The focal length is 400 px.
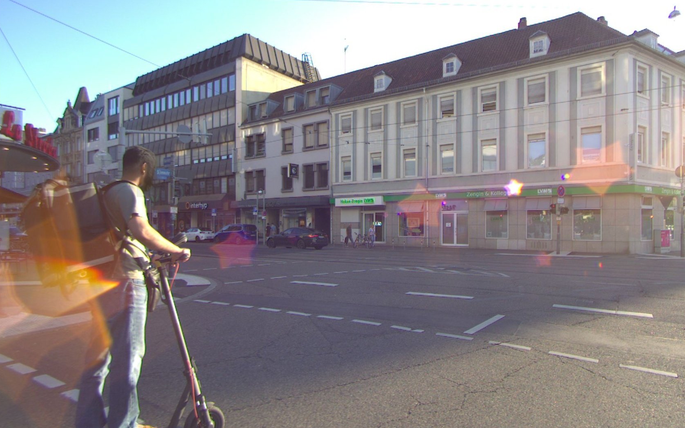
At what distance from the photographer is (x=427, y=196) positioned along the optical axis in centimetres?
2864

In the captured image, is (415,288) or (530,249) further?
(530,249)

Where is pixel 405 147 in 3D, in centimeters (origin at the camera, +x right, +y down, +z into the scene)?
(475, -480, 3021)

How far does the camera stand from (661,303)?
23.4 ft

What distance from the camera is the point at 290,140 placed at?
36950mm

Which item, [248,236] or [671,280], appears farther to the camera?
[248,236]

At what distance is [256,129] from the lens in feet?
129

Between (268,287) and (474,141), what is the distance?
21.3 meters

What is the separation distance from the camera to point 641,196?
23.5 metres

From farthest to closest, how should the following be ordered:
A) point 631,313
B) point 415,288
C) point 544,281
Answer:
point 544,281 > point 415,288 > point 631,313

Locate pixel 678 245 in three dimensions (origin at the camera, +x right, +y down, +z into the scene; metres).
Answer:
(17.69, 1.61, 20.84)

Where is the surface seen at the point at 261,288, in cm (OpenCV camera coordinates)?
(-193, 169, 951)

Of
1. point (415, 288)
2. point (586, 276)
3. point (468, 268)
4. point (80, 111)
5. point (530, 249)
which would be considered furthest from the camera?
point (80, 111)

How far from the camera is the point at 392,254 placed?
711 inches

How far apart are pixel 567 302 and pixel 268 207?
33365 mm

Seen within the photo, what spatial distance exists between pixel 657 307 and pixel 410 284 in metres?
4.74

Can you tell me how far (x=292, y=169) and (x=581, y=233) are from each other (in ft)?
74.8

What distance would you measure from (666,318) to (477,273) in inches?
206

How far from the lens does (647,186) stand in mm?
22307

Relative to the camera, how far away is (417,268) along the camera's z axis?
1279cm

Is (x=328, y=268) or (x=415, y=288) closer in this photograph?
(x=415, y=288)

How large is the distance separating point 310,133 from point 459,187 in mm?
14567

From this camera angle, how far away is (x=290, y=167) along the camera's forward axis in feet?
117
